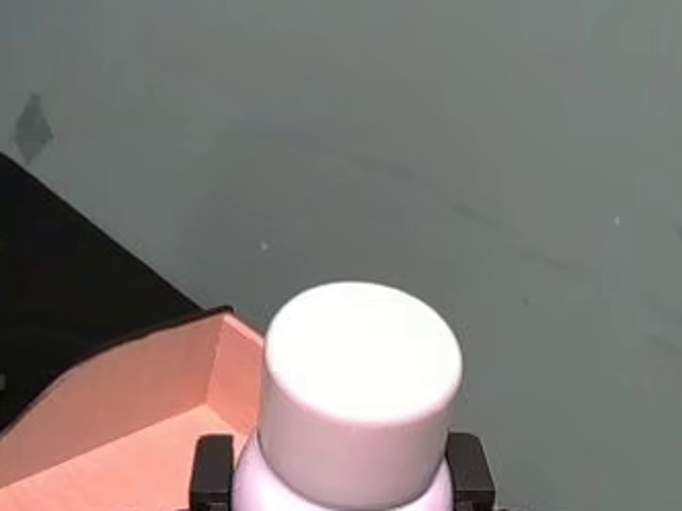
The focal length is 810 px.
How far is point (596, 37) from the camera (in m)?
0.414
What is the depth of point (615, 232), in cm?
42.2
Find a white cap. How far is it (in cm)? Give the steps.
Pixel: (362, 360)
Edge pixels: (349, 507), (370, 284)
Size in the image = √((370 - 349)² + (507 - 284)²) = 224 px
Physical size ≈ 3.8 cm
Distance from the camera = focal length · physical size / size in the image = 810 · 3.8 / 224 = 13.7 cm
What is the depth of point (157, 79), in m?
0.666
